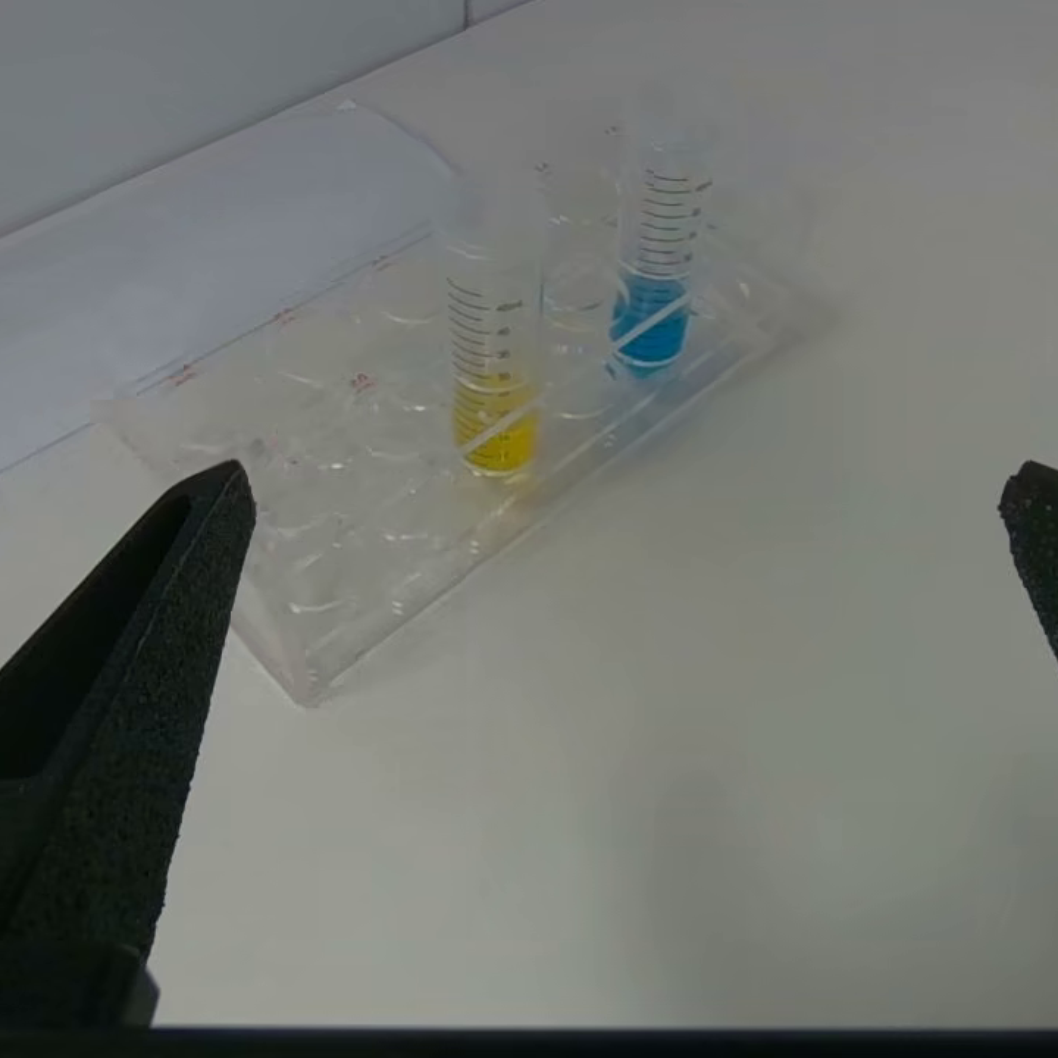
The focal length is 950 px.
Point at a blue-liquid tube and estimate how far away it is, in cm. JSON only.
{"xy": [667, 149], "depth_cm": 27.6}
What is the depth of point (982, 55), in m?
0.544
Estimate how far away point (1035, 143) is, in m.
0.499
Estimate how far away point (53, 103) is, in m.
0.386
